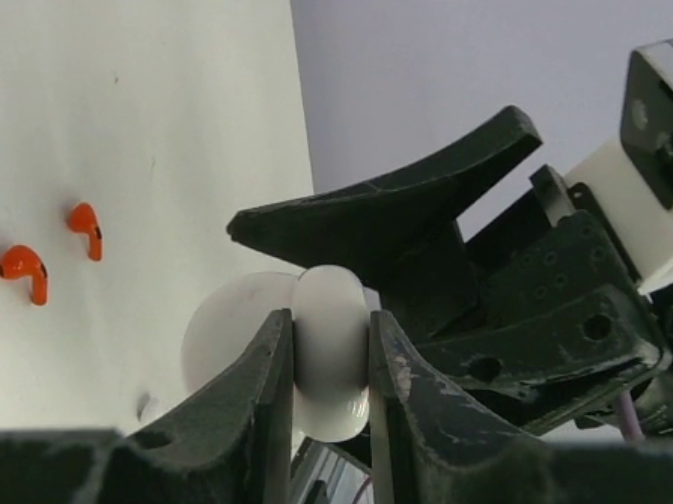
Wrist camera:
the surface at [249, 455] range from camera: 7 cm
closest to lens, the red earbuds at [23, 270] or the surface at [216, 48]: The red earbuds at [23, 270]
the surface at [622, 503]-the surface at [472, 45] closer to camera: The surface at [622, 503]
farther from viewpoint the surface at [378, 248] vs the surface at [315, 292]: The surface at [378, 248]
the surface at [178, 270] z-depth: 40 cm
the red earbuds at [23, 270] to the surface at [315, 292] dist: 17 cm
